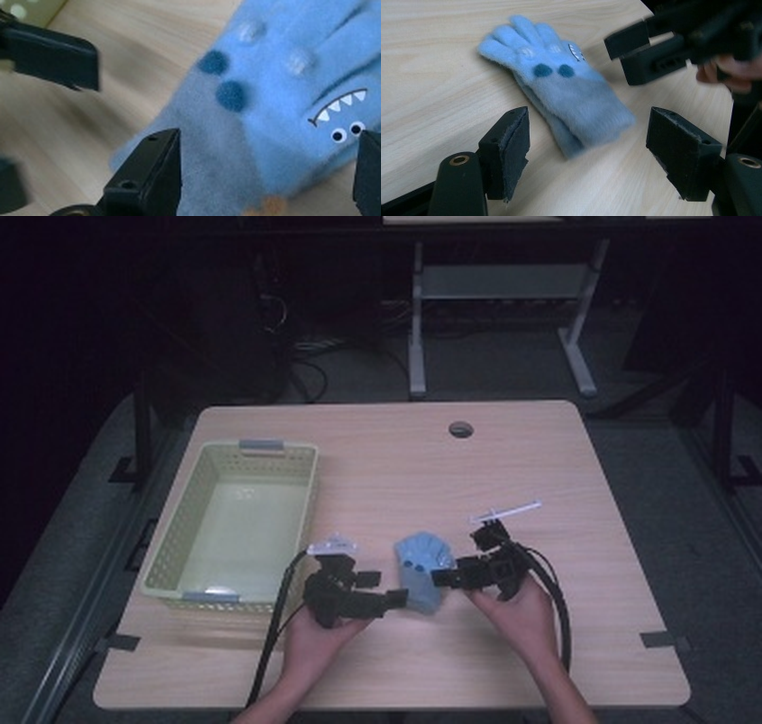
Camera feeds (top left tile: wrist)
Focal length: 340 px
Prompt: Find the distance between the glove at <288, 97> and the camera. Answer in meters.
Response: 0.135

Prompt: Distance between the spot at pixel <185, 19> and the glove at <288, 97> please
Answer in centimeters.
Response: 9.4

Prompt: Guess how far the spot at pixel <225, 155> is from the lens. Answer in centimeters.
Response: 14.1

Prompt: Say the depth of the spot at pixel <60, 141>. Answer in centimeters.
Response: 22.2

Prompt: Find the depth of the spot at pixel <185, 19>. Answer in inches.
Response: 8.0

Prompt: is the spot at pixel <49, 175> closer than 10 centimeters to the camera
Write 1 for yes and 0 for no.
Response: 0

